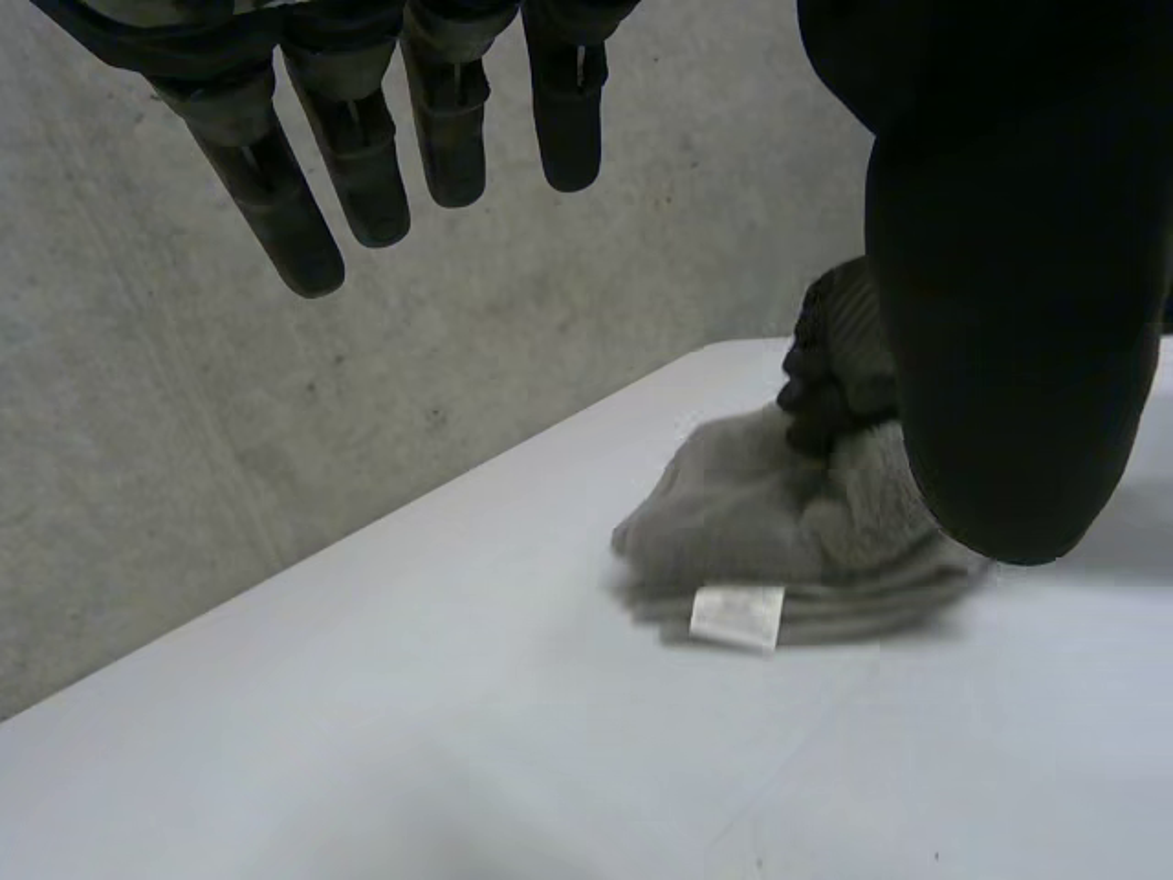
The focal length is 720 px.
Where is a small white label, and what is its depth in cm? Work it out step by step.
Location: (739, 615)
Edges: (692, 606), (779, 620)
Size in the image = √((779 − 692)² + (620 − 606)²) = 88 px
Real size ≈ 5.0 cm
Distance = focal length × real size / size in the image = 720 × 5.0 / 88 = 40.9 cm
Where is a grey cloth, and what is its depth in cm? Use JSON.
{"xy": [836, 527], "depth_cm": 37.5}
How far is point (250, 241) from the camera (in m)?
0.66
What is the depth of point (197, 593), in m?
0.65
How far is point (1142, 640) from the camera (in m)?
0.30
